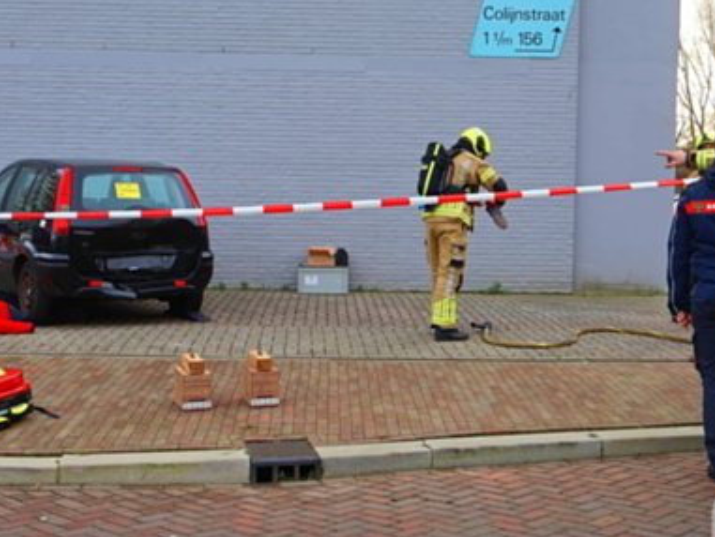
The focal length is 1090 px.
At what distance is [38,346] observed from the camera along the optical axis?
9.19 meters

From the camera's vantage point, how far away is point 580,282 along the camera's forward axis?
14511 millimetres

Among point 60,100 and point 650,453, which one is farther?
point 60,100

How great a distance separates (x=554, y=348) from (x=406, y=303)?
11.9 ft

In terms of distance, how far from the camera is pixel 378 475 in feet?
20.5

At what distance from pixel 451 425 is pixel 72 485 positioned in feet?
7.72

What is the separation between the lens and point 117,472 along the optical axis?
598 centimetres

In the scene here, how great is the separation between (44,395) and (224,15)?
764 centimetres

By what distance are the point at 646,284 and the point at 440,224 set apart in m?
5.58

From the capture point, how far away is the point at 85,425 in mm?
6741

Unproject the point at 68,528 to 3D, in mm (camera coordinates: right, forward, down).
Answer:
(-1378, 5191, 1239)

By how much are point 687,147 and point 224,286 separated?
691 cm

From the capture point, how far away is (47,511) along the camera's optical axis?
546 cm

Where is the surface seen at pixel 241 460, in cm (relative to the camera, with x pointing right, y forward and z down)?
(-65, 606, 107)

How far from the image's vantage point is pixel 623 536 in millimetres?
5087

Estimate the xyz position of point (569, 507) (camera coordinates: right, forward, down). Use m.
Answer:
(1.09, 5.59, 1.22)

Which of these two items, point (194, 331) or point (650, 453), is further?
point (194, 331)

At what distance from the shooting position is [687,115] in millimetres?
47604

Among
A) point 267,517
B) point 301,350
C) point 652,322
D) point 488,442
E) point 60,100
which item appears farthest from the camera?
point 60,100

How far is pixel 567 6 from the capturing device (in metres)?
14.0

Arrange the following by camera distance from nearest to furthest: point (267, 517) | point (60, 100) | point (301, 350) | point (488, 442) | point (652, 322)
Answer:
point (267, 517)
point (488, 442)
point (301, 350)
point (652, 322)
point (60, 100)

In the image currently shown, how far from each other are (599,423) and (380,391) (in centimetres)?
161

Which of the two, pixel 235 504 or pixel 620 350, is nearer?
pixel 235 504
